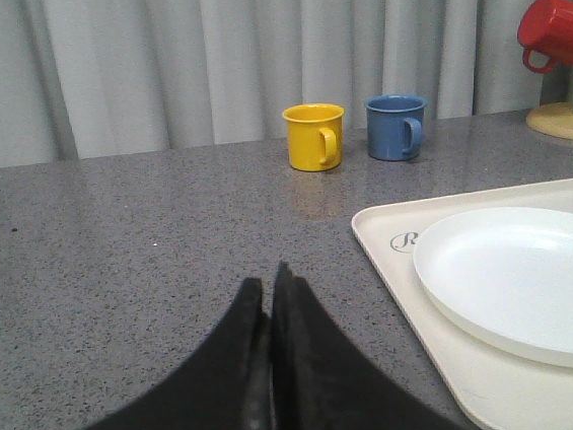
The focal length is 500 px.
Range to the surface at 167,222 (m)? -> 0.52
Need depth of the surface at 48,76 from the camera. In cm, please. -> 68
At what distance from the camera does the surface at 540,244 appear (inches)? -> 17
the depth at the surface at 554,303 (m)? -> 0.37
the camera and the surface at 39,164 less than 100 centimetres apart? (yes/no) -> Yes.
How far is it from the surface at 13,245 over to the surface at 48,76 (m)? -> 0.29
